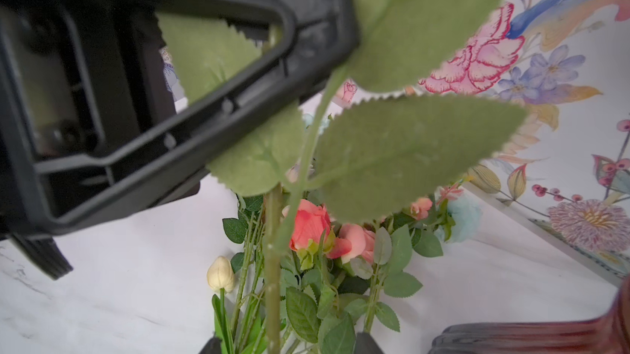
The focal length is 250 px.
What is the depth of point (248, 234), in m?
0.35
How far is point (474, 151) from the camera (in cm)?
6.1
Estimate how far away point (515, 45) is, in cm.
32.4
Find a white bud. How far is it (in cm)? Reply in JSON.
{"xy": [221, 274], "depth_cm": 31.9}
